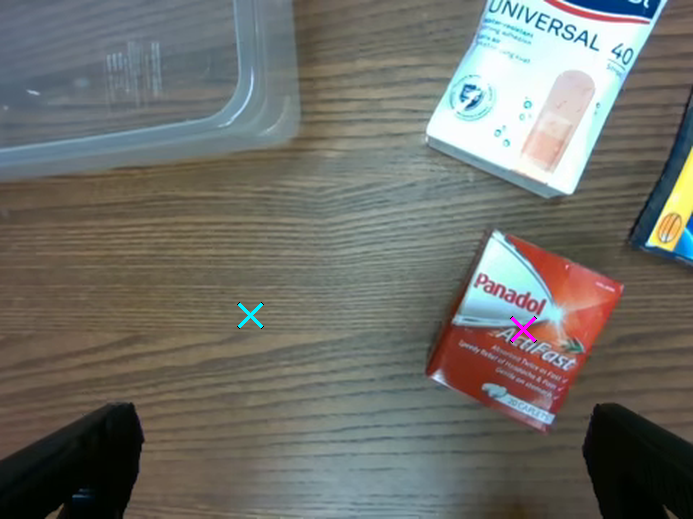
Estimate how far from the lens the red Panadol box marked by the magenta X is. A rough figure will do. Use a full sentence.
The red Panadol box marked by the magenta X lies at roughly 238 millimetres from the camera.
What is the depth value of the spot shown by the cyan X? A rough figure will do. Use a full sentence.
In this image, the depth of the spot shown by the cyan X is roughly 303 millimetres.
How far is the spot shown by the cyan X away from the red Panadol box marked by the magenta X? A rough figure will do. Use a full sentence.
From the spot shown by the cyan X to the red Panadol box marked by the magenta X it is 166 millimetres.
